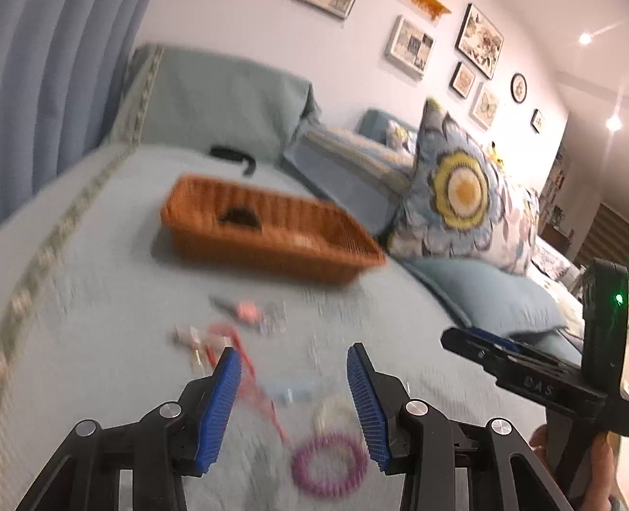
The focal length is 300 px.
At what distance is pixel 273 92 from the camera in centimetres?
113.8

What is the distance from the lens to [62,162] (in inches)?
22.36

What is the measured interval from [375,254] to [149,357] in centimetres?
31.0

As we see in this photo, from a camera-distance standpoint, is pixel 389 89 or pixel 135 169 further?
pixel 389 89

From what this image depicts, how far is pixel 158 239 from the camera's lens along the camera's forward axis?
1.164 ft

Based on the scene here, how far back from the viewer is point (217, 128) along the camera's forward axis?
3.538ft

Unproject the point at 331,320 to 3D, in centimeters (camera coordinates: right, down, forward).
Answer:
(2.0, 7.5, 33.4)

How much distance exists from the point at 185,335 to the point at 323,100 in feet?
4.813

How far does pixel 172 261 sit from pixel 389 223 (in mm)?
514

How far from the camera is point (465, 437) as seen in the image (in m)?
0.064

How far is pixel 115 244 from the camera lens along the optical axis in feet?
1.020

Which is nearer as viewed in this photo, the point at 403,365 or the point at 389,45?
the point at 403,365

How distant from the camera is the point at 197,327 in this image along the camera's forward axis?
24.8 centimetres

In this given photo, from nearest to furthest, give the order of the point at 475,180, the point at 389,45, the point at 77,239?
1. the point at 77,239
2. the point at 475,180
3. the point at 389,45

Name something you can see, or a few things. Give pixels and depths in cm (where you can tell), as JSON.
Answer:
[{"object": "plain blue cushion", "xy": [487, 294], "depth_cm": 51.8}, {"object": "pale ring", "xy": [334, 412]}, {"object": "wicker basket", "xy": [295, 246], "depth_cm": 32.9}, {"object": "purple coil bracelet", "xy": [330, 464]}, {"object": "black strap", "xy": [233, 155], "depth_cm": 105.0}, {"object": "flowered cushion", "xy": [458, 194], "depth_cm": 58.6}]

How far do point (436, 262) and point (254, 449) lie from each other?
555 millimetres

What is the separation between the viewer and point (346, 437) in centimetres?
20.1

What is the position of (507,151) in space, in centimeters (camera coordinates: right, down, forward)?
(173.3, -96.6, 210.8)
